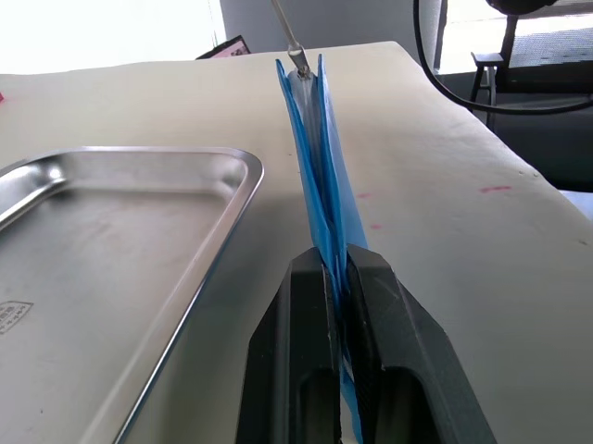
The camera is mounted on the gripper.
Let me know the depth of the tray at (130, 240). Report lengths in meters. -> 0.239 meters.
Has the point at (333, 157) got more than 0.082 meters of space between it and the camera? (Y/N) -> Y.
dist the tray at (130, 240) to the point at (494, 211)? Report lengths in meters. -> 0.236 meters.
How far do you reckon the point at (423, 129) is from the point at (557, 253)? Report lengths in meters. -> 0.182 meters.
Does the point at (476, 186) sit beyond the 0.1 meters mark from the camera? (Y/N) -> Y.
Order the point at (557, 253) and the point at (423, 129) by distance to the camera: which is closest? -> The point at (557, 253).
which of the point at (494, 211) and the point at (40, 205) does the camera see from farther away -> The point at (40, 205).
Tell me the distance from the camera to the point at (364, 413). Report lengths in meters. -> 0.066 meters.
